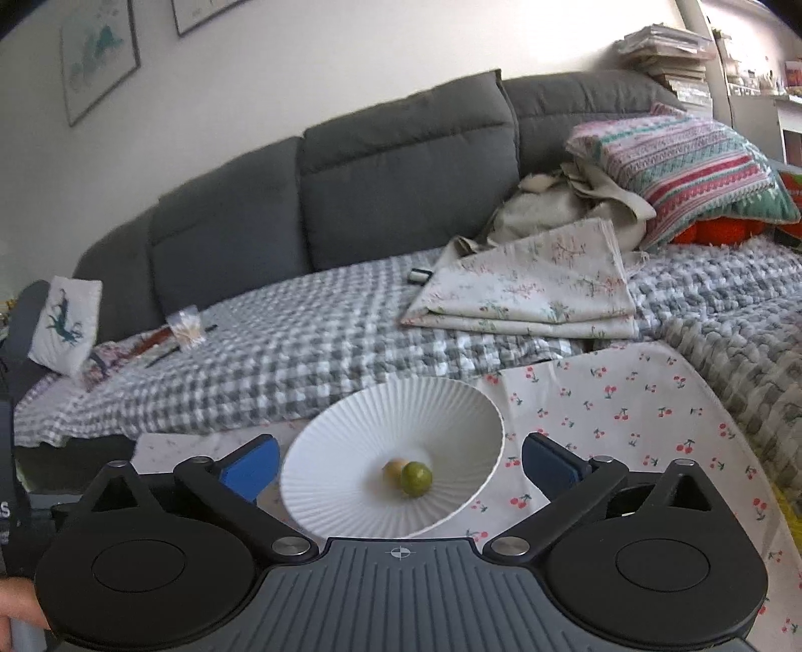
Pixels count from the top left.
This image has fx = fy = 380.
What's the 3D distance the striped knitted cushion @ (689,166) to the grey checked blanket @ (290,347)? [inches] 27.5 inches
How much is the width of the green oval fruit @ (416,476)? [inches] 1.1 inches
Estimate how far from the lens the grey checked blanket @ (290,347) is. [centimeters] 53.6 centimeters
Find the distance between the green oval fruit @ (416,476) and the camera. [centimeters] 31.9 centimeters
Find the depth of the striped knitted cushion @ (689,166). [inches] 16.4 inches
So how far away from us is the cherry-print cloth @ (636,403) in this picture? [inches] 12.4 inches
